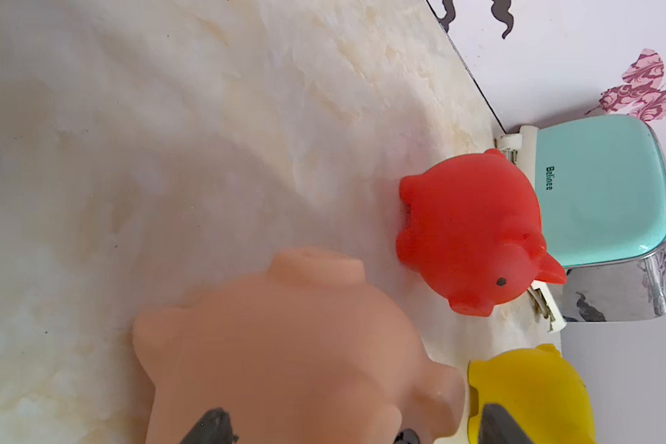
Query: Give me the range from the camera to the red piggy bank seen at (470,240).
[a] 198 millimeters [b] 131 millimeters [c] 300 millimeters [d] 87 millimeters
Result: c
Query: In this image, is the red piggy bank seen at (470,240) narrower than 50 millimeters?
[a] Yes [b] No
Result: b
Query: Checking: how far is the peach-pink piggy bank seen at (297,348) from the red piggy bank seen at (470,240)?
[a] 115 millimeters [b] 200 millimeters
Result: b
